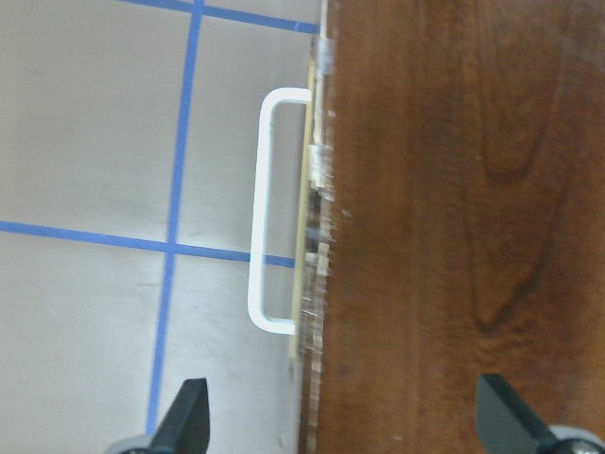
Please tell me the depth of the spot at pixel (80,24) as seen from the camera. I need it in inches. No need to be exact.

About 17in.

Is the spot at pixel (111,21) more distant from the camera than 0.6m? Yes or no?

No.

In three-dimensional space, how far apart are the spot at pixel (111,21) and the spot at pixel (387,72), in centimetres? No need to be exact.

About 32cm.

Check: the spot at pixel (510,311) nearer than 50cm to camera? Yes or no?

Yes.

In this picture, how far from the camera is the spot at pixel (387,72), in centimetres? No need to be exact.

About 24cm.

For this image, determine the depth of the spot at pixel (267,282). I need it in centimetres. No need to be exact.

About 46cm.

